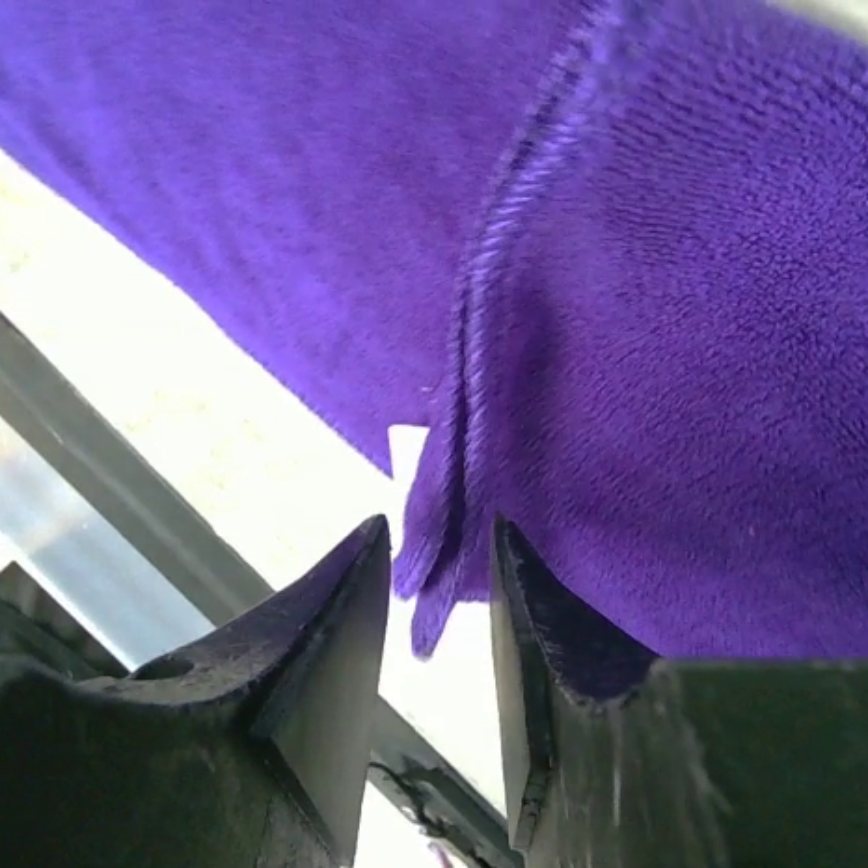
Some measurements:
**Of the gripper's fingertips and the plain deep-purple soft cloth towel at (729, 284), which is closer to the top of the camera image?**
The plain deep-purple soft cloth towel at (729, 284)

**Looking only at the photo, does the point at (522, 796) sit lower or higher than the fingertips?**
Lower

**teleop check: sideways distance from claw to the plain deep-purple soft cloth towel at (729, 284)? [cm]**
4.8 centimeters to the right

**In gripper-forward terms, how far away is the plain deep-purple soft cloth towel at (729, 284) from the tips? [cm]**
Approx. 1.4 centimeters

